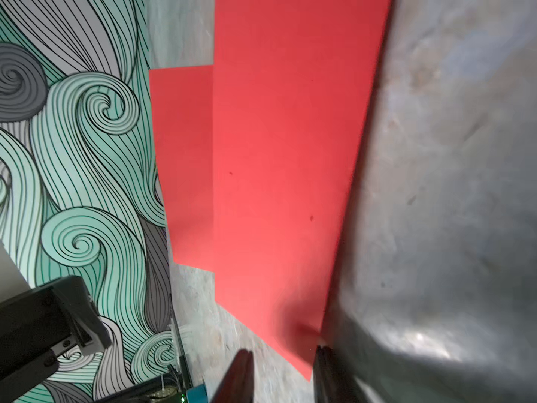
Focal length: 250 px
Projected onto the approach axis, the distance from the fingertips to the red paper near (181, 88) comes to 89mm.
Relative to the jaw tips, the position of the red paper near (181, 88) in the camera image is higher.
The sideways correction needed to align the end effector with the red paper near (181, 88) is 54mm left.
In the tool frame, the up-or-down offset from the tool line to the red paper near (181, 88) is 87mm up.
